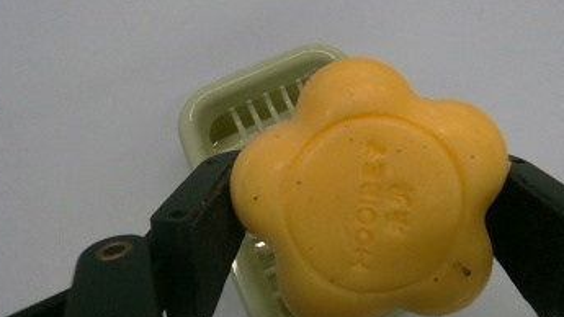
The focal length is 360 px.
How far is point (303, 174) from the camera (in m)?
0.069
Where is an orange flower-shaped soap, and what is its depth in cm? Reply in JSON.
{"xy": [367, 182], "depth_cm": 6.9}
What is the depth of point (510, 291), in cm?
16.0
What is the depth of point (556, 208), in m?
0.069
